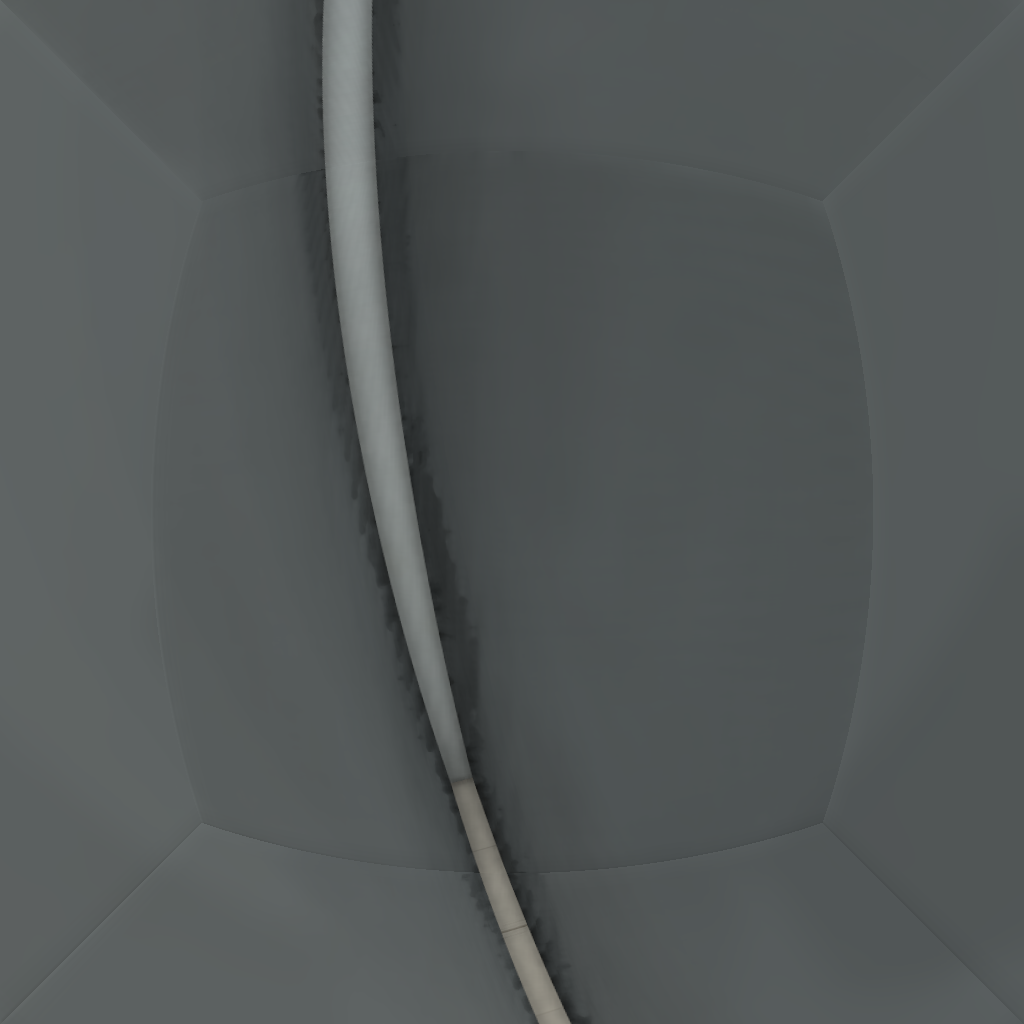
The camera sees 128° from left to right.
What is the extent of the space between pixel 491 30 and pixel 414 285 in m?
0.260

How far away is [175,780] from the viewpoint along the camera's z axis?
0.035 m

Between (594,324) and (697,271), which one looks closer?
(697,271)

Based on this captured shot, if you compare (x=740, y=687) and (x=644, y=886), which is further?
(x=644, y=886)

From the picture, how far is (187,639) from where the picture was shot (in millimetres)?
50

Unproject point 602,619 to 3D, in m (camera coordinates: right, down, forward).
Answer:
(0.024, 0.029, 0.120)

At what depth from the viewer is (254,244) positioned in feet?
0.375

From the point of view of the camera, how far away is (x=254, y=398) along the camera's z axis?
10.9 centimetres

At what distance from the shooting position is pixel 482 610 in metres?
0.319

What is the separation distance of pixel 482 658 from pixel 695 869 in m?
0.303

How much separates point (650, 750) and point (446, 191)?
24.1 centimetres

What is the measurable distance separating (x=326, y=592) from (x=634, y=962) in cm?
22.8

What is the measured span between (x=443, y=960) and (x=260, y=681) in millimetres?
164

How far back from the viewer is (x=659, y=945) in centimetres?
11.0

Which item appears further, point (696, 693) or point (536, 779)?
point (536, 779)

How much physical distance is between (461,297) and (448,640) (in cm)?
65.7

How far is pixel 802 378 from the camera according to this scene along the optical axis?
0.046 metres

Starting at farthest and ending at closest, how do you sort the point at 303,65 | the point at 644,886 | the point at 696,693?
the point at 303,65, the point at 644,886, the point at 696,693

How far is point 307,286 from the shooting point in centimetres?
25.6

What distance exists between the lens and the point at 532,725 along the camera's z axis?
238mm

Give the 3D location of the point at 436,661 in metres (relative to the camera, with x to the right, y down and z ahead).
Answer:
(-0.189, 0.374, 1.098)

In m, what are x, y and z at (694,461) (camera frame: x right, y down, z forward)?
(0.030, -0.008, 0.071)

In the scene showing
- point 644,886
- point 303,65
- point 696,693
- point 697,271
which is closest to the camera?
point 697,271
